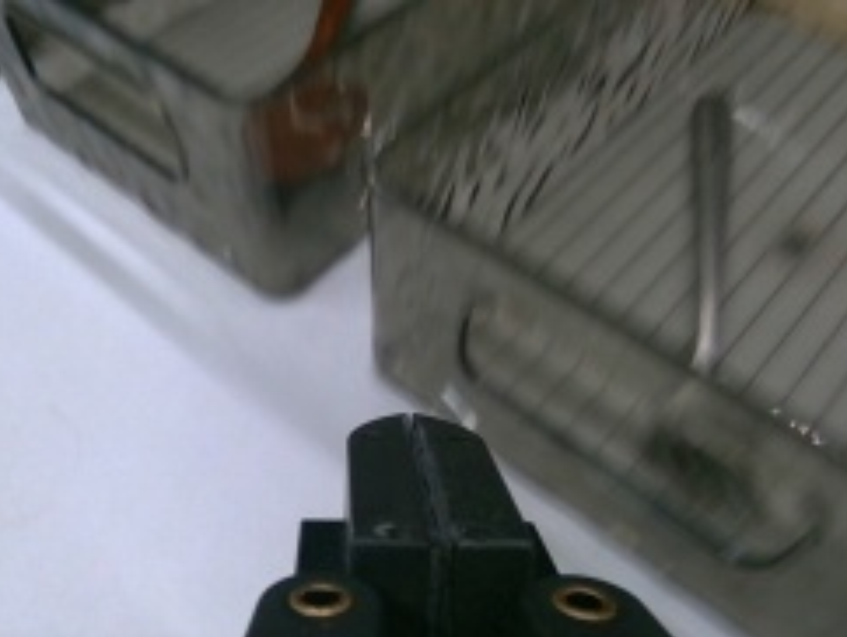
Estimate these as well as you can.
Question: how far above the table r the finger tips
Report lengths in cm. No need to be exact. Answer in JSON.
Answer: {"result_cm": 9}

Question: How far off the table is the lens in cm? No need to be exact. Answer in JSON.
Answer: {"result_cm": 19}

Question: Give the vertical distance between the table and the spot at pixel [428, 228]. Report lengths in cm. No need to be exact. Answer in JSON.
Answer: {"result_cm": 7}

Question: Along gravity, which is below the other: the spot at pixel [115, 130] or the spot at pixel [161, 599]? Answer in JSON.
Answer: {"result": "spot at pixel [161, 599]"}

